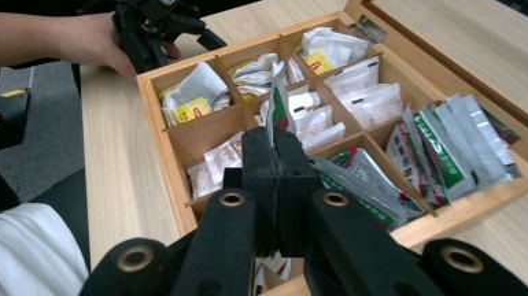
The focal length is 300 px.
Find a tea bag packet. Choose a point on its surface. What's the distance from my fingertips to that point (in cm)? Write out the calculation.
Where the fingertips would meet: pixel (264, 148), depth ≈ 11.2 cm
Tea bag packet: pixel (454, 184), depth ≈ 19.1 cm
Ahead = object depth - fingertip depth = 19.1 - 11.2 = 7.9 cm
Right of the fingertips ≈ 12.9 cm
Down from the fingertips ≈ 2.8 cm
Straight-line distance = √(ahead² + right² + down²) = √(7.9² + 12.9² + 2.8²) = 15.4 cm
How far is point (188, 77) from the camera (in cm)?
28.3
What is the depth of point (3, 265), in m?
0.267
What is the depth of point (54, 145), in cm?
112.3
